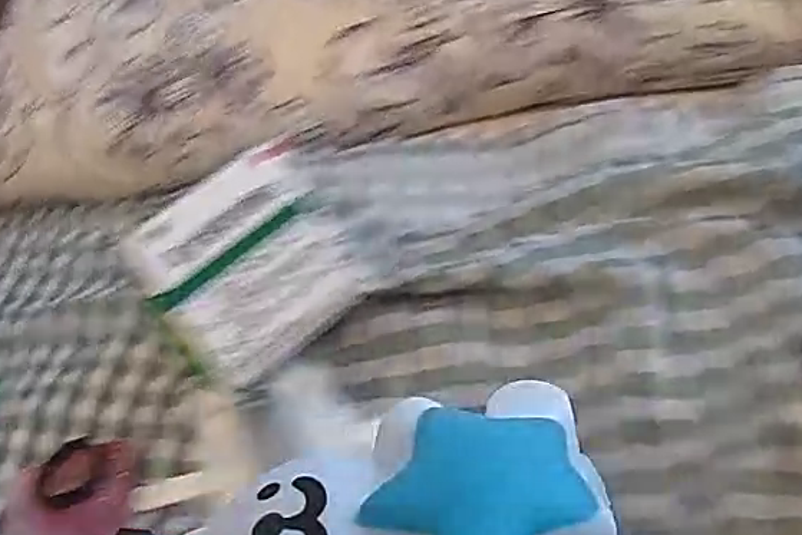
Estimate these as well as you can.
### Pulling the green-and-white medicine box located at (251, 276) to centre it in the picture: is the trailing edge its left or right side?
left

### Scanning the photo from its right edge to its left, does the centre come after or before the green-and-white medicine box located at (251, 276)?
before

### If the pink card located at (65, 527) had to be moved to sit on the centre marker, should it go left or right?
right

